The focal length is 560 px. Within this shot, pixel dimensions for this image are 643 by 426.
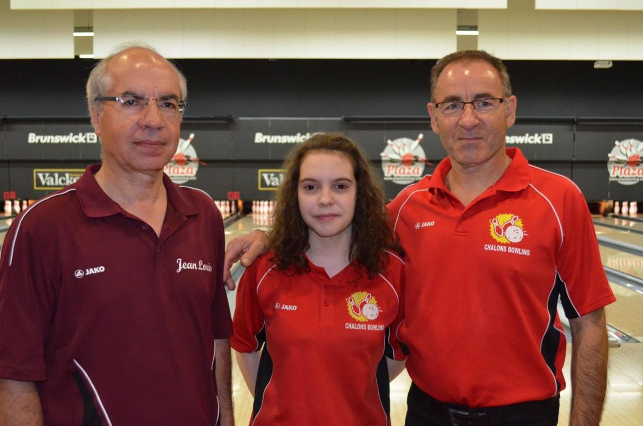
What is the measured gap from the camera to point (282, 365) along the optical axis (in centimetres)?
147

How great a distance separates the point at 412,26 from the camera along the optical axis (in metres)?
7.38

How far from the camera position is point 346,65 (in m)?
8.94

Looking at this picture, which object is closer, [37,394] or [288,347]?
[37,394]

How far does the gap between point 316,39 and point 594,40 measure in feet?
12.1

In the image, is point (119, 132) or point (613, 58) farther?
point (613, 58)

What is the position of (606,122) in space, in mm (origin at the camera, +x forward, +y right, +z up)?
(8484, 4305, 1365)

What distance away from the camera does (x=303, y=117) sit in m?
8.69

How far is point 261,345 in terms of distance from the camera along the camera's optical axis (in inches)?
65.0

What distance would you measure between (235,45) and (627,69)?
6.15 metres

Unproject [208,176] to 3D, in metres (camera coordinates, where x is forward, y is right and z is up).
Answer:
(8.59, -1.72, 0.55)

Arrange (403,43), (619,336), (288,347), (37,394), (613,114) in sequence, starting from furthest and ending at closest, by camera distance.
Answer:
(613,114) > (403,43) > (619,336) > (288,347) > (37,394)

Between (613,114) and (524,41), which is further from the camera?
(613,114)

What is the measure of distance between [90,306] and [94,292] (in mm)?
30

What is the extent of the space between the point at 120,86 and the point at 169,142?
164 millimetres

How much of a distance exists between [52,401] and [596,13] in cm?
807

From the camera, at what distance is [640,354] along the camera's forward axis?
3.14m

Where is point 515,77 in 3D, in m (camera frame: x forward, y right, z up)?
(8.96, 3.09, 2.16)

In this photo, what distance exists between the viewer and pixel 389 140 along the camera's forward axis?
8.52m

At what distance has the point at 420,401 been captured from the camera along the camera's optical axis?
156 centimetres

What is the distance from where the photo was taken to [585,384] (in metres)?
1.48

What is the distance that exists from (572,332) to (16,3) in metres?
7.24

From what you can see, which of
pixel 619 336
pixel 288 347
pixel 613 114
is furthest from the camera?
pixel 613 114
